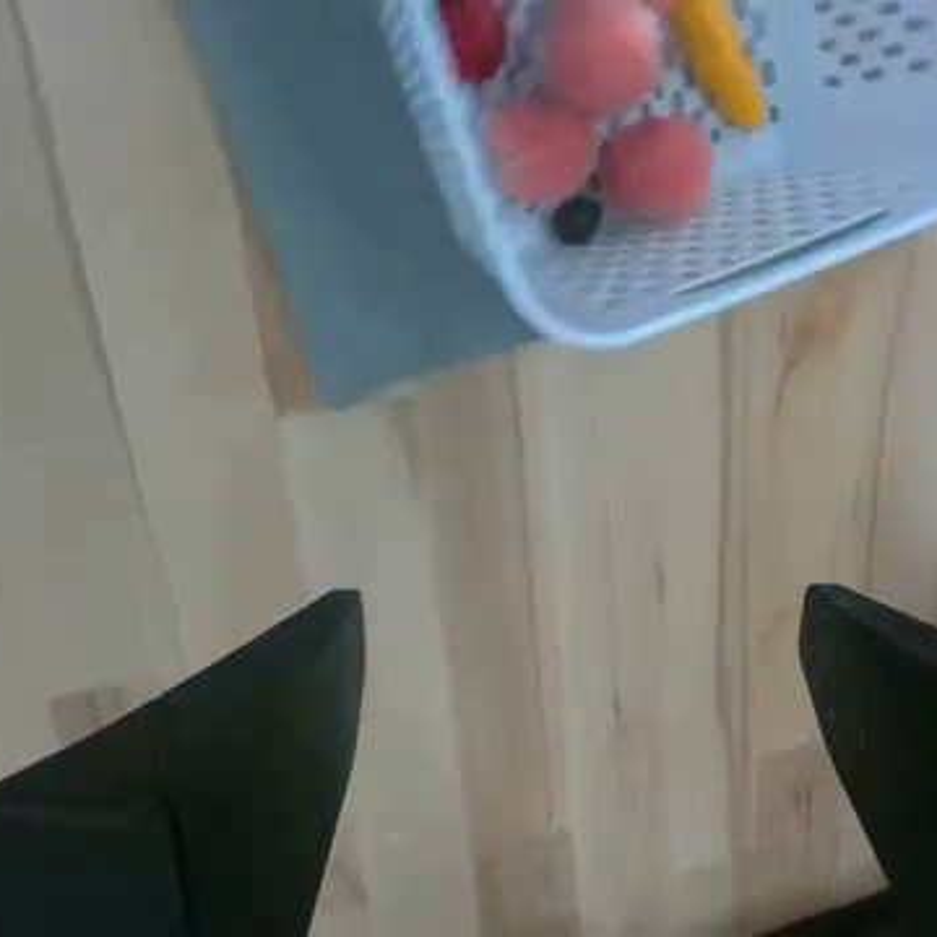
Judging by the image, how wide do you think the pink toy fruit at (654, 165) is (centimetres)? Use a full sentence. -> Width-wise, the pink toy fruit at (654, 165) comes in at 3.2 cm.
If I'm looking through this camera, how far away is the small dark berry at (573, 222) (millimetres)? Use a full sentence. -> The small dark berry at (573, 222) has a depth from the camera of 259 mm.
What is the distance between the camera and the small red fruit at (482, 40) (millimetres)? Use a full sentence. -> The estimated depth of the small red fruit at (482, 40) from the camera is 231 mm.
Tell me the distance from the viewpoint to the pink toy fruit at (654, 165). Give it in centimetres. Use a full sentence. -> The pink toy fruit at (654, 165) lies at roughly 24.3 cm from the camera.
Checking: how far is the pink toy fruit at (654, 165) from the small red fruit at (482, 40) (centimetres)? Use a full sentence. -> The distance from the pink toy fruit at (654, 165) to the small red fruit at (482, 40) is 5.9 cm.
